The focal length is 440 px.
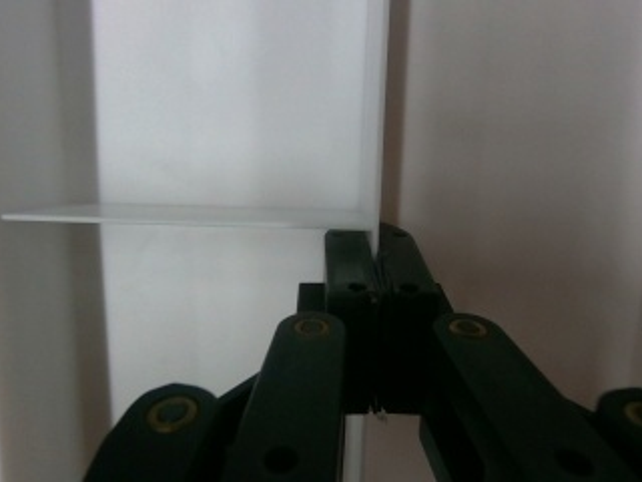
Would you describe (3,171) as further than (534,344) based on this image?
No

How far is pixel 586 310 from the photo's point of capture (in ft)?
0.609

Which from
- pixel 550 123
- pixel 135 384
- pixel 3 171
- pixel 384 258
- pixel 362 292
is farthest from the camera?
pixel 135 384

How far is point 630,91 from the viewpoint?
174 millimetres

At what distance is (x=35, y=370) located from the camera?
0.171 m

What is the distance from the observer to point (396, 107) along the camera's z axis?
17.7 centimetres

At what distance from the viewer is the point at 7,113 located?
0.156m

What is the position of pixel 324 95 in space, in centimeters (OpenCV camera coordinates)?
(0.1, -5.9, 17.7)

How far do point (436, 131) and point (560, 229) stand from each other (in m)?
0.067

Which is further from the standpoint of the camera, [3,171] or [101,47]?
[101,47]

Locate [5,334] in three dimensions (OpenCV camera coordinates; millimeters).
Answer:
(-115, 34, 157)

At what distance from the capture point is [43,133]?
17.2 cm

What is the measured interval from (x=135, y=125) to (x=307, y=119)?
0.238 ft

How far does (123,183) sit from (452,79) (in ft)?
0.470

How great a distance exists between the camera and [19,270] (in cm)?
16.3

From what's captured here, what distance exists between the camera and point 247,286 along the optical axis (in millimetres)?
188

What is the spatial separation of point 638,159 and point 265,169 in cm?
15.3

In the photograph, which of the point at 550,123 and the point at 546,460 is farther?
the point at 550,123

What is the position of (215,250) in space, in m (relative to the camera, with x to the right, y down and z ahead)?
(-0.045, 0.004, 0.187)

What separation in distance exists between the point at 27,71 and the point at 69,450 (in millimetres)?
158

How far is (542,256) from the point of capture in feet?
0.601

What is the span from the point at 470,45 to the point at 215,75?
0.104 metres

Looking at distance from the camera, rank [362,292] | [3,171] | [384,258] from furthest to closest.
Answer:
[3,171]
[384,258]
[362,292]
